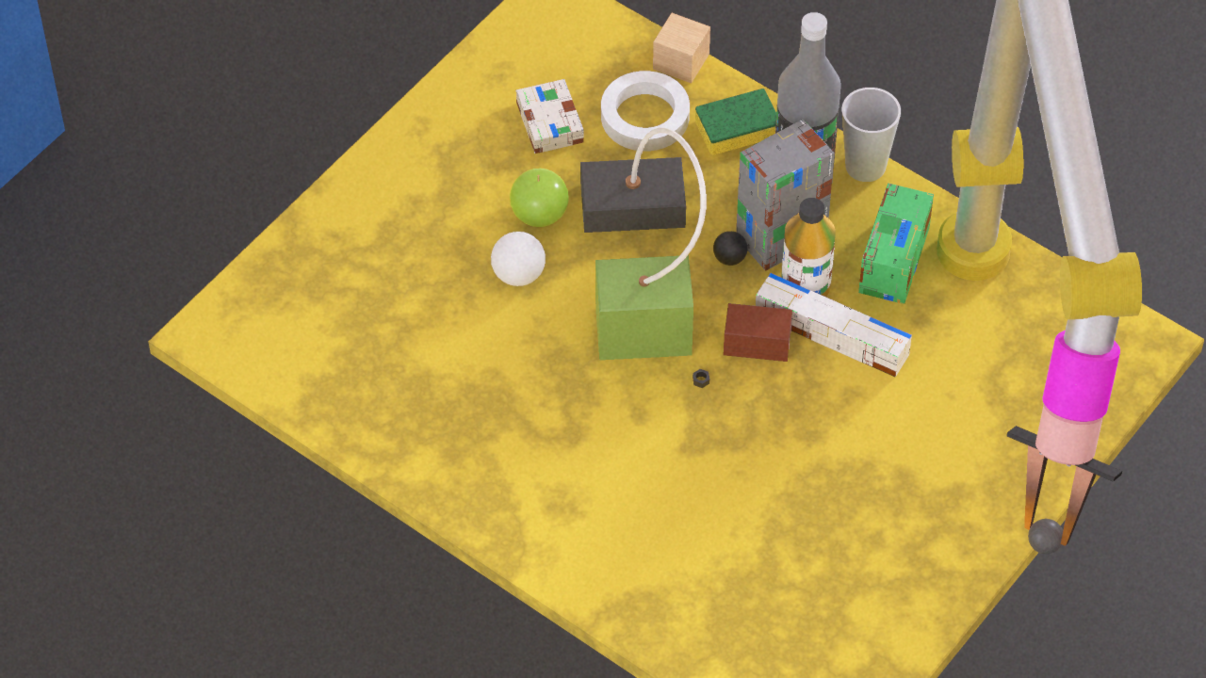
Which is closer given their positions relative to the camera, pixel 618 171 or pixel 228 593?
pixel 618 171

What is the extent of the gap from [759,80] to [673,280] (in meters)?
1.399

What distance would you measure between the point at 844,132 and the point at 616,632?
0.735 meters

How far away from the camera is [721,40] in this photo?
17.391ft

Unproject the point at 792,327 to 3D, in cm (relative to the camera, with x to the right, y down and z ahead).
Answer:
(23.2, -1.4, 398.0)

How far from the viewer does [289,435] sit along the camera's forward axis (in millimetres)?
3904

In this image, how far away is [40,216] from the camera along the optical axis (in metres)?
5.093

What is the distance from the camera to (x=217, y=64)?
5.273m

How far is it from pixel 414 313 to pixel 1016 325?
738 mm

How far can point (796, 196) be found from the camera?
395.5cm

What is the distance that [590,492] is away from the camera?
151.70 inches

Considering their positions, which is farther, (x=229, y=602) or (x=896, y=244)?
(x=229, y=602)

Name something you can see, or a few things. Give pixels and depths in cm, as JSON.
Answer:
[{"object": "box", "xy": [838, 326], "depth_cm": 394.0}]

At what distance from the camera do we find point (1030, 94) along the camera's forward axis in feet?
17.167

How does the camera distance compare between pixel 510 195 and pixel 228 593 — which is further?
pixel 228 593

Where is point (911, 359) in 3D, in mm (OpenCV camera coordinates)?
(375, 25, 3964)

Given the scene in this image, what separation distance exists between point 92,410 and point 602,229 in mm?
1137

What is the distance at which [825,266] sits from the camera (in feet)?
12.988
